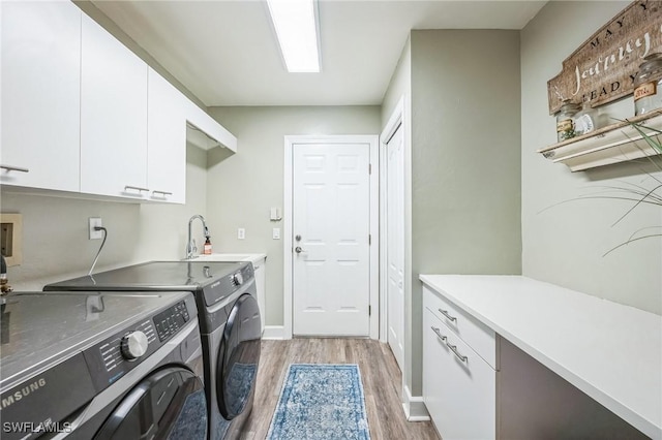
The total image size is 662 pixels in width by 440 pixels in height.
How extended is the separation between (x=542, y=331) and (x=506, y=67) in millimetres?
1643

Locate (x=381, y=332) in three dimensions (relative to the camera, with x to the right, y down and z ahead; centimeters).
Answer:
(51, 113, 298)

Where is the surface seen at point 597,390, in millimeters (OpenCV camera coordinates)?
(572, 368, 636)

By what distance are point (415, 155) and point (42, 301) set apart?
1.84m

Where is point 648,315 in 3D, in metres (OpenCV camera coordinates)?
(1.14, 0.34, 1.06)

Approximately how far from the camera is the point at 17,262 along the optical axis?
3.89ft

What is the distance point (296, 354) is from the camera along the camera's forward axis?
2672 millimetres

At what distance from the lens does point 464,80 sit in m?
1.84

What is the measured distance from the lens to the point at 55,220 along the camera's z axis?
137 centimetres

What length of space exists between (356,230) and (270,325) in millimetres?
1325

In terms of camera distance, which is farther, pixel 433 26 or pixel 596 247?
pixel 433 26

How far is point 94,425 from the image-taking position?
2.07 feet

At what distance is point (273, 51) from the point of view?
6.80 ft

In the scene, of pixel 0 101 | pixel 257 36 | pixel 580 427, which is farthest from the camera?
pixel 257 36

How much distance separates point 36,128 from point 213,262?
114 centimetres

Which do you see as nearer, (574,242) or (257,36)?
(574,242)

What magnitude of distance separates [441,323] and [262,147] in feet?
7.84

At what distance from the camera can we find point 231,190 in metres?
3.07

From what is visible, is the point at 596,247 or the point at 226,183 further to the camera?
the point at 226,183

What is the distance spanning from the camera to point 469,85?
184 cm

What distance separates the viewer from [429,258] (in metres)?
1.84

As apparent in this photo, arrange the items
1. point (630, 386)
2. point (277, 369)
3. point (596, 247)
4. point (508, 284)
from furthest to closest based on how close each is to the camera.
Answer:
1. point (277, 369)
2. point (508, 284)
3. point (596, 247)
4. point (630, 386)

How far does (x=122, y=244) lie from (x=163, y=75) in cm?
137
